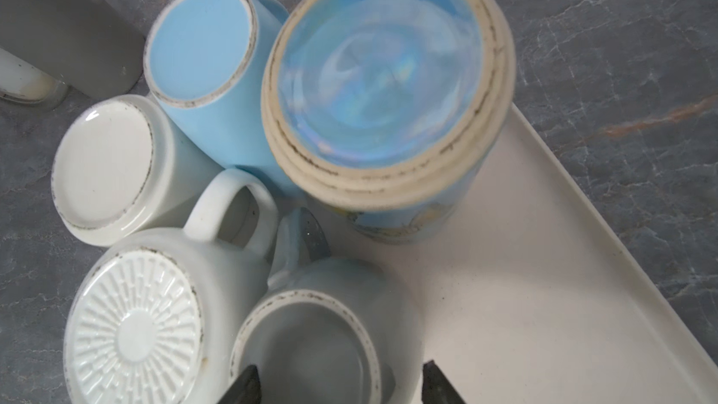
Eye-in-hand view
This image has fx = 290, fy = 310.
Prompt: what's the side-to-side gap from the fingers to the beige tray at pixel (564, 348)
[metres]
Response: Roughly 0.122 m to the right for the beige tray at pixel (564, 348).

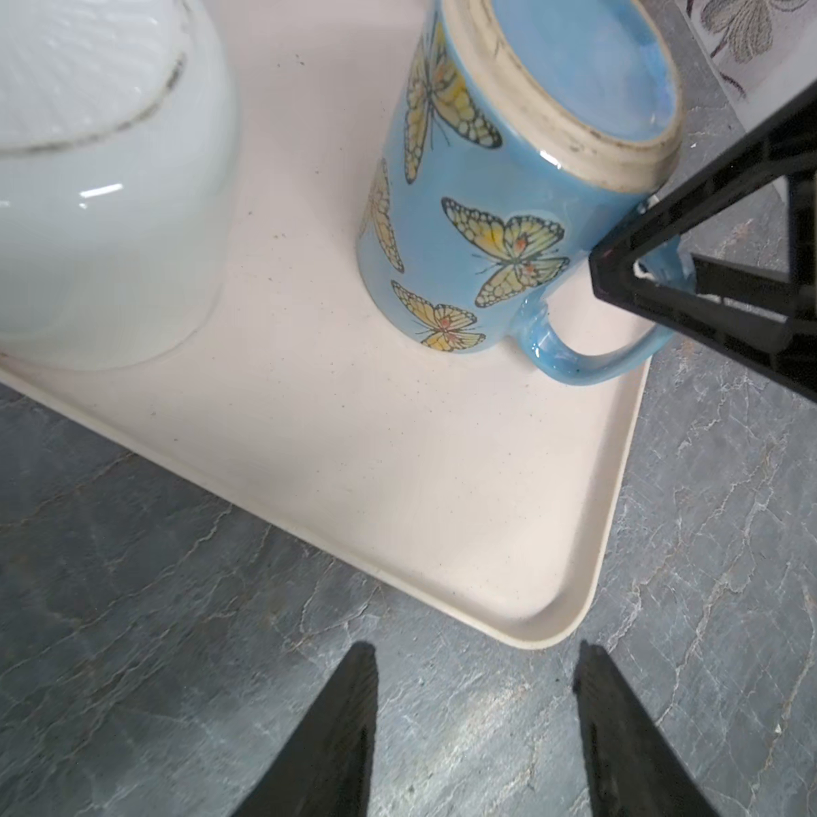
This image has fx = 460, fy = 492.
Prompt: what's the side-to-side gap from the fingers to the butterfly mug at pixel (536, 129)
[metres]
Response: Roughly 0.015 m to the right for the butterfly mug at pixel (536, 129).

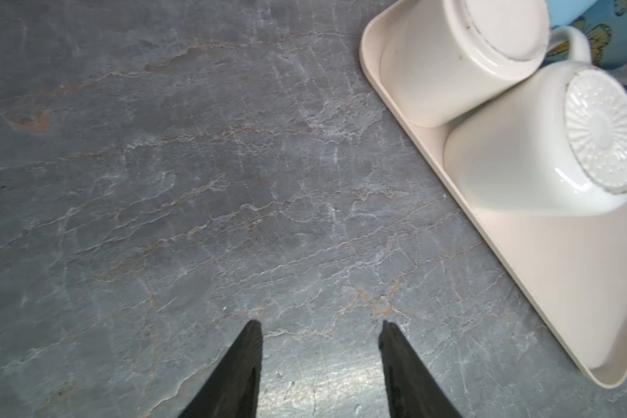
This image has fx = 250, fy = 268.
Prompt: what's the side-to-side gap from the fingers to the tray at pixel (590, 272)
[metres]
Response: Roughly 0.271 m to the right for the tray at pixel (590, 272).

